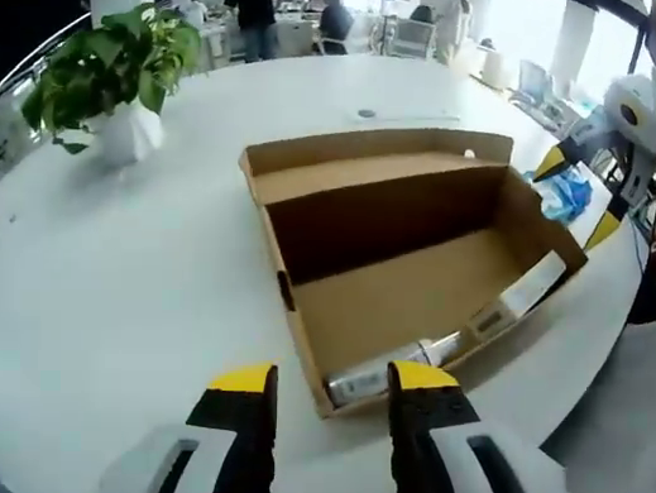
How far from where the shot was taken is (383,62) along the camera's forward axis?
0.822 m

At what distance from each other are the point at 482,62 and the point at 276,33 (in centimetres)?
347.0

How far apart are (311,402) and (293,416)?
19 mm

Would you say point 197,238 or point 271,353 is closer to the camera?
point 271,353

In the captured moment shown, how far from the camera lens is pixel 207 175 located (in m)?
0.359

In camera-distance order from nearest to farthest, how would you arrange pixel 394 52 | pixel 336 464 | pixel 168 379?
pixel 336 464 < pixel 168 379 < pixel 394 52

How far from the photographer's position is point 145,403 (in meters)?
0.169

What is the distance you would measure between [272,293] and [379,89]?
2.007ft

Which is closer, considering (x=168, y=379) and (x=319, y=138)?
(x=168, y=379)

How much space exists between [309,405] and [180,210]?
0.922ft

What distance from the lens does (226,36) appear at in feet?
6.683

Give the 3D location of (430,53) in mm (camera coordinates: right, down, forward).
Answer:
(1146, -2185, 2277)

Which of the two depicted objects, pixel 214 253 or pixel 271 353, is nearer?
pixel 271 353

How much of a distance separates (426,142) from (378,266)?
0.243 meters

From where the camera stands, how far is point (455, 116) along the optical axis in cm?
53.8

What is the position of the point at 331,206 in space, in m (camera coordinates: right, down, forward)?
(0.003, -0.033, 0.221)

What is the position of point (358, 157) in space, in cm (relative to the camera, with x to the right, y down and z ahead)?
(4.3, -12.6, 36.1)

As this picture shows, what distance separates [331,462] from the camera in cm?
15.8

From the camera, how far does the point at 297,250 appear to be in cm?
24.2

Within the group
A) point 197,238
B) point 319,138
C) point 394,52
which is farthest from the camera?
point 394,52

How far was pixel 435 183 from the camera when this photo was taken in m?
0.244

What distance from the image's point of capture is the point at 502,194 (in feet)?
0.921

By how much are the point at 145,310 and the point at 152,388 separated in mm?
84
